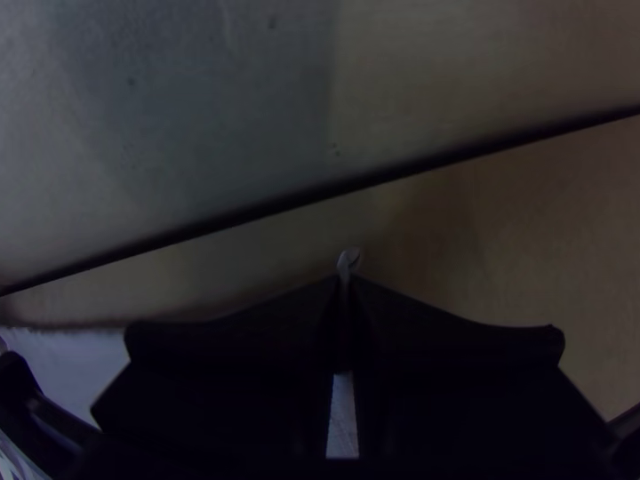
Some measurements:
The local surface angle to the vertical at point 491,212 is 90°.
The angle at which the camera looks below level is 69°.
